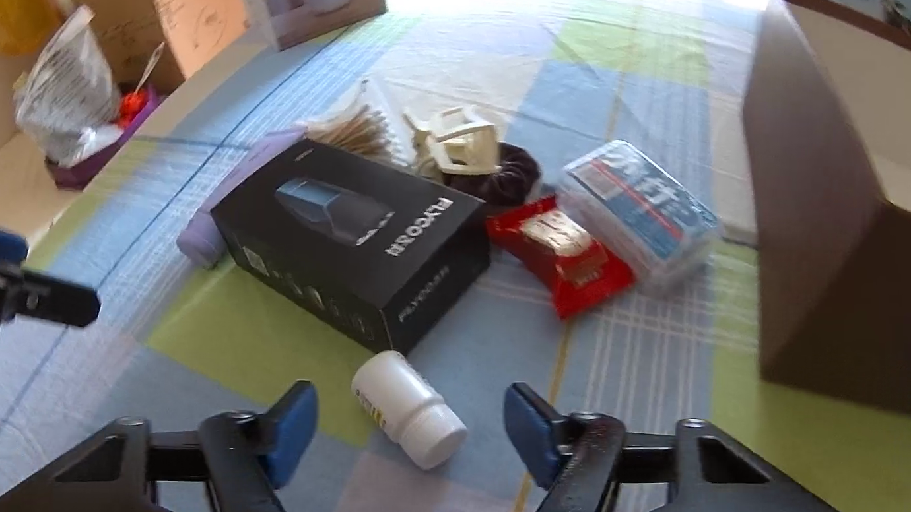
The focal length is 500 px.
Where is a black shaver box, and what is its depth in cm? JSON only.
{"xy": [371, 247], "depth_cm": 22.1}
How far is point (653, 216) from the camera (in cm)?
23.0
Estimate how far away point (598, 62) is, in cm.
38.3
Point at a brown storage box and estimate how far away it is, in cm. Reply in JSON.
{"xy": [815, 146], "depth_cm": 16.2}
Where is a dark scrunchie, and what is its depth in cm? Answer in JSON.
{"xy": [504, 191], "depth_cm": 26.1}
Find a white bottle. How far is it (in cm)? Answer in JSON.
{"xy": [416, 417], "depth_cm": 18.6}
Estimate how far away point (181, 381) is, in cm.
23.8
